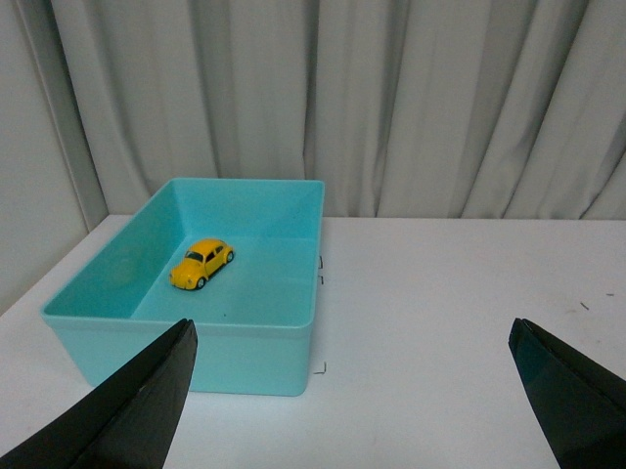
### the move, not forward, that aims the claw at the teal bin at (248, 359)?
left 6.3 cm, down 18.7 cm

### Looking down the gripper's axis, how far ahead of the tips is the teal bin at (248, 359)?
16.2 cm

